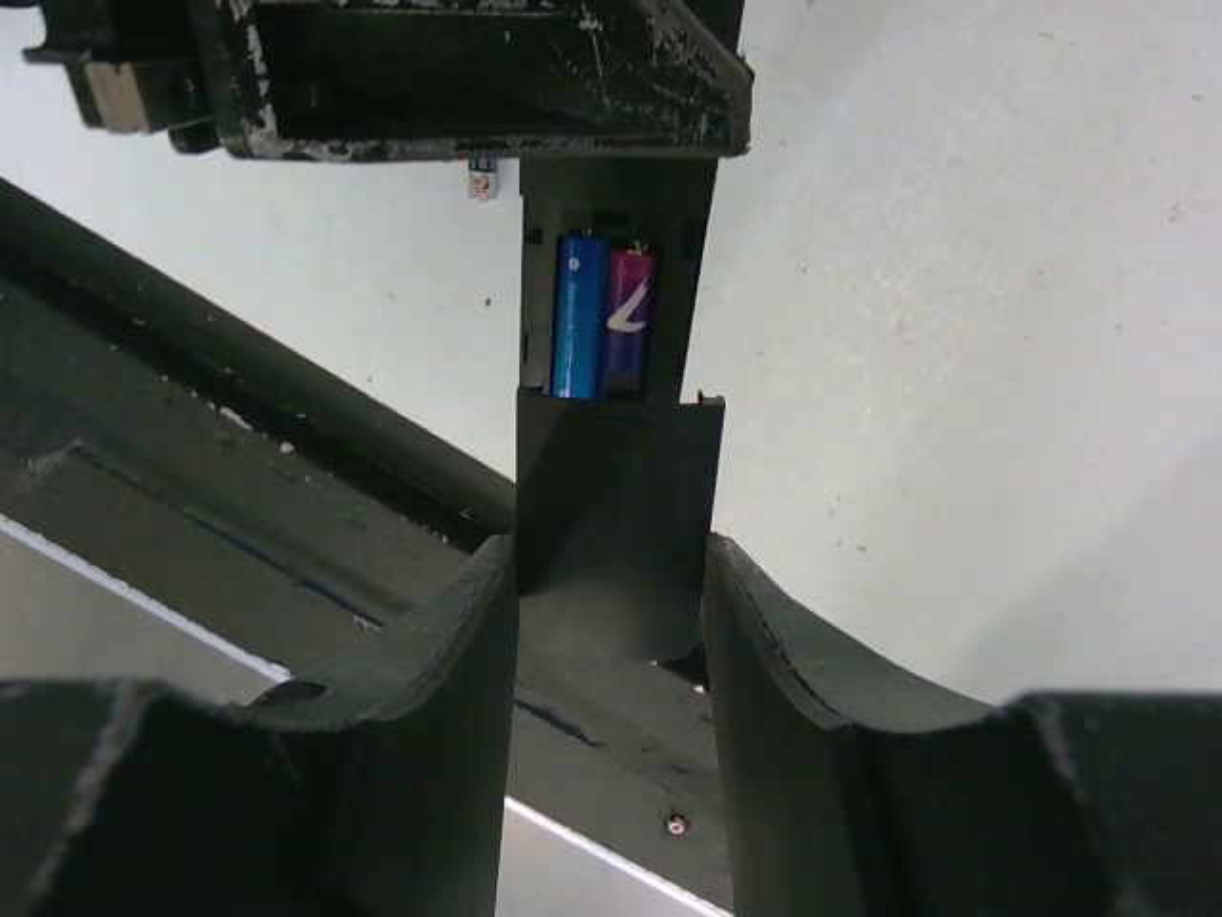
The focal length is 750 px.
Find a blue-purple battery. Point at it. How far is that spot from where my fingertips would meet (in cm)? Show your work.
Where the fingertips would meet: at (613, 548), depth ≈ 14.9 cm
Blue-purple battery: at (631, 266), depth ≈ 13.8 cm
Ahead = object depth - fingertip depth = 13.8 - 14.9 = -1.1 cm
Right of the fingertips ≈ 0.3 cm
Down from the fingertips ≈ -5.3 cm
Straight-line distance = √(ahead² + right² + down²) = √((-1.1)² + 0.3² + (-5.3)²) = 5.4 cm
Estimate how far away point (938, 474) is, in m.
0.29
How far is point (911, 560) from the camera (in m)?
0.30
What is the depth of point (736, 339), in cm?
27.5
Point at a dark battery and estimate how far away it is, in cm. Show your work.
Pixel: (583, 253)
Edge pixels: (571, 396), (585, 236)
Size in pixels = √((585 - 571)² + (396 - 236)²) = 161 px
True size ≈ 2.9 cm
Distance from the camera = focal length × true size / size in pixels = 750 × 2.9 / 161 = 13.5 cm
